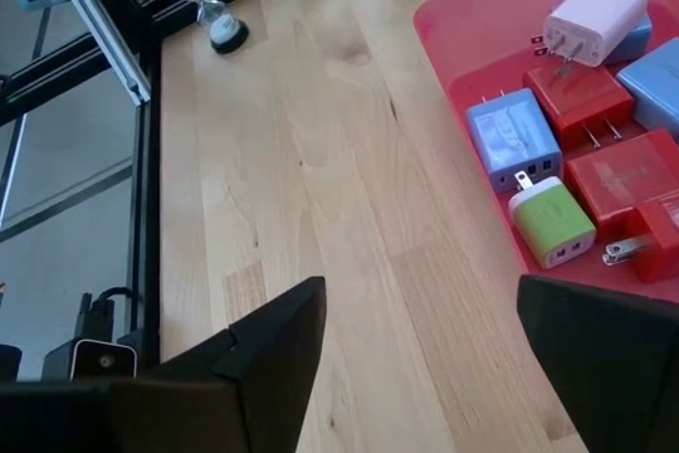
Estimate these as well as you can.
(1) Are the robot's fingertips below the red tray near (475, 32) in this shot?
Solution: yes
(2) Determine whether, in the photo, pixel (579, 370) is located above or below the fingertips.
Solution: below
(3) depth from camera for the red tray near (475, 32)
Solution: about 30 cm
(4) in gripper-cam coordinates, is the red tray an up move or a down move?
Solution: up
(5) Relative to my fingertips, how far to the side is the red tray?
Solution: 5 cm to the right
